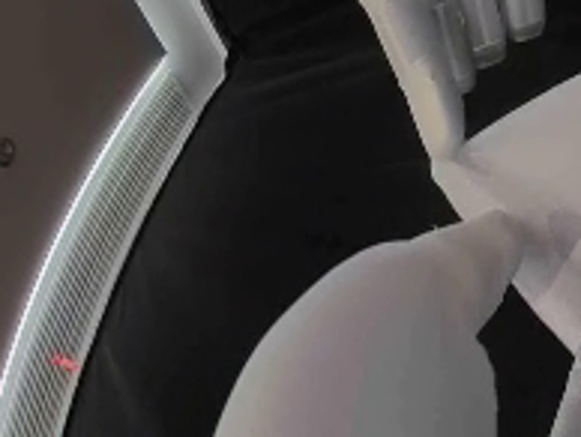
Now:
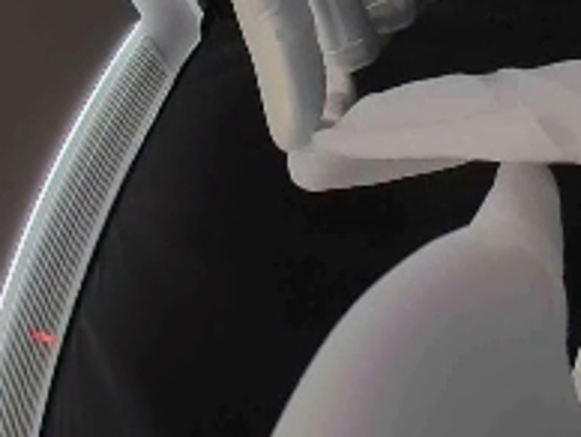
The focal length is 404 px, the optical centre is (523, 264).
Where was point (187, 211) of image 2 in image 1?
[210, 245]
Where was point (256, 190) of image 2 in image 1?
[279, 224]
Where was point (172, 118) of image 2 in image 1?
[195, 153]
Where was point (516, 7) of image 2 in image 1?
[537, 49]
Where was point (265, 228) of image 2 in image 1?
[289, 266]
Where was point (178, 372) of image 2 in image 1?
[199, 405]
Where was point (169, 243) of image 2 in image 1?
[191, 277]
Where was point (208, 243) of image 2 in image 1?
[231, 279]
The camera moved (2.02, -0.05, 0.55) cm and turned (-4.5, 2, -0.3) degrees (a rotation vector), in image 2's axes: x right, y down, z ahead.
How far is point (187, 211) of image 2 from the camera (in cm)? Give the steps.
Same point in image 1: (210, 245)
Lens distortion: too large to triangulate
Estimated depth ≈ 78.9 cm
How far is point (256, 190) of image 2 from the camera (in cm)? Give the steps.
Same point in image 1: (279, 224)
Lens distortion: too large to triangulate
Estimated depth ≈ 77.2 cm
